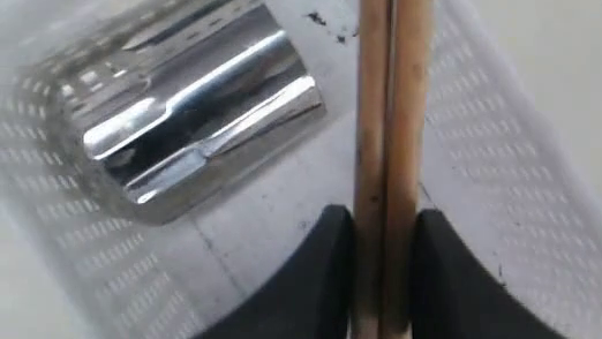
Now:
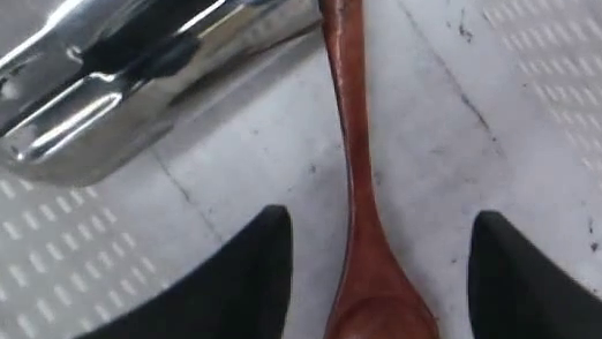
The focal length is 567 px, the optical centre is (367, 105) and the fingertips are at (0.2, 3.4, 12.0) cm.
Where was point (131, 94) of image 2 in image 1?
[212, 158]
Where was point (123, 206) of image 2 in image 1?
[163, 252]
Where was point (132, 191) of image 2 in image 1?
[170, 241]
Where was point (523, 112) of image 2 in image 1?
[454, 188]
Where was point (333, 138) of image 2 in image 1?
[318, 202]
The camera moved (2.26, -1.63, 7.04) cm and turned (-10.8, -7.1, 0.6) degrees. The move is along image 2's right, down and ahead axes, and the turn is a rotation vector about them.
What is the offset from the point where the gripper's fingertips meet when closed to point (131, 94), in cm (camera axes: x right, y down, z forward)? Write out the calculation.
Match in image 1: (212, 158)
Lens distortion: small
With the camera's turn undone = (212, 158) rotated by (10.8, 7.1, -0.6) degrees = (286, 52)
Shift in x = 286 - 131 = 155 px
Pixels from centre = 286 - 367 = -81 px
Depth = (focal length * move right - pixels from centre * move ahead) / shift = (567 * 2.26 - (-81) * 7.04) / 155 = (1281.42 - (-570.24)) / 155 = 1851.66 / 155 = 11.9 cm
Right of the camera = (x - centre x) * depth / focal length = (131 - 367) * 11.9 / 567 = -5.0 cm
Down from the camera = (y - centre y) * depth / focal length = (94 - 105) * 11.9 / 567 = -0.2 cm
From the fingertips = (right, down, depth) - fingertips = (-5.0, -0.2, 11.9) - (0.2, 3.4, 12.0) = (-5.2, -3.6, -0.1) cm
Between the fingers? no
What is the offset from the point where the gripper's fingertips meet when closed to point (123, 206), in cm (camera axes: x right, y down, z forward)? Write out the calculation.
Match in image 1: (163, 252)
Lens distortion: small
With the camera's turn undone = (163, 252) rotated by (10.8, 7.1, -0.6) degrees = (245, 140)
Shift in x = 245 - 123 = 122 px
Pixels from centre = 245 - 367 = -122 px
Depth = (focal length * move right - pixels from centre * move ahead) / shift = (567 * 2.26 - (-122) * 7.04) / 122 = (1281.42 - (-858.88)) / 122 = 2140.3 / 122 = 17.5 cm
Right of the camera = (x - centre x) * depth / focal length = (123 - 367) * 17.5 / 567 = -7.5 cm
Down from the camera = (y - centre y) * depth / focal length = (206 - 105) * 17.5 / 567 = 3.1 cm
From the fingertips = (right, down, depth) - fingertips = (-7.5, 3.1, 17.5) - (0.2, 3.4, 12.0) = (-7.7, -0.3, 5.5) cm
Between the fingers? no
